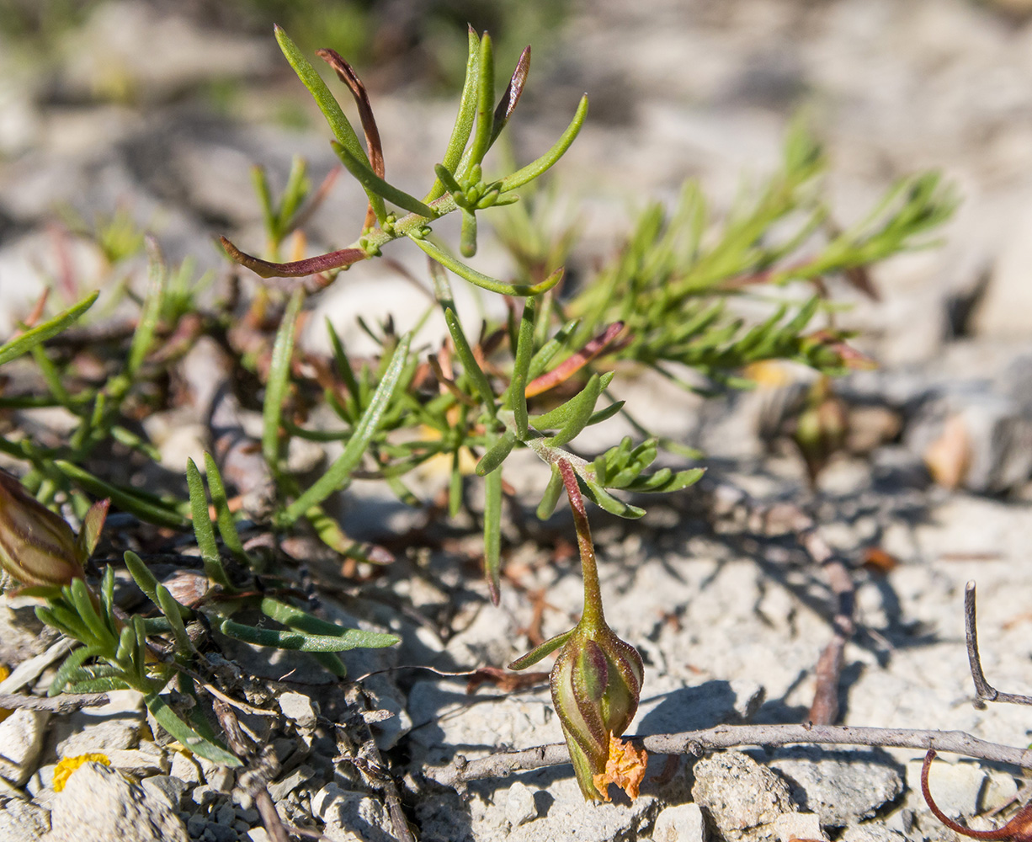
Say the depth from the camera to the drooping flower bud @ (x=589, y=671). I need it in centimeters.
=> 8.8 centimeters
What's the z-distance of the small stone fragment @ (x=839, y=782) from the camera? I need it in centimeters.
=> 9.9 centimeters
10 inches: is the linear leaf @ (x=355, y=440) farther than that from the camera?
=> No
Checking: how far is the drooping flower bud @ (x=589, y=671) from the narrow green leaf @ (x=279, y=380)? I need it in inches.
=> 1.7 inches
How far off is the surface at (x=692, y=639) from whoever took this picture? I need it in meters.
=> 0.120 meters
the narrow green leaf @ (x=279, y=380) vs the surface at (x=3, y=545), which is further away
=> The narrow green leaf @ (x=279, y=380)
